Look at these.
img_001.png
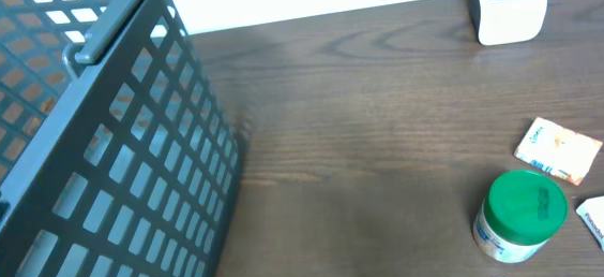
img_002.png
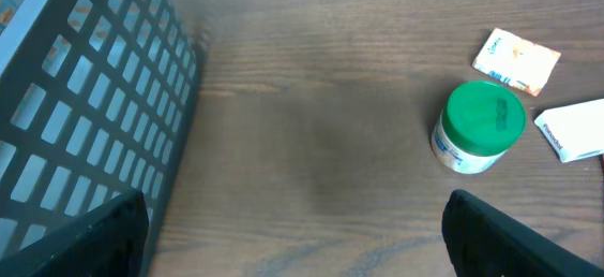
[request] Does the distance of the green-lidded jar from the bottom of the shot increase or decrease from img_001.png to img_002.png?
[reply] Increase
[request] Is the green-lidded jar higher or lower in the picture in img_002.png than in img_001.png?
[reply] Higher
